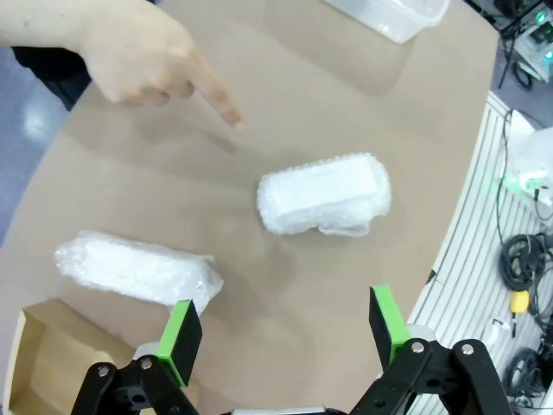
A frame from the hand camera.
| depth to the spot at pixel (308,232) | 42 cm |
| the spot at pixel (51,297) depth estimate | 36 cm |
| the spot at pixel (503,63) depth | 162 cm |
| distance to the spot at pixel (457,316) minus distance to the spot at pixel (154,395) | 51 cm |
| the spot at pixel (246,39) depth (from camera) | 43 cm |
| the spot at pixel (439,258) depth | 59 cm |
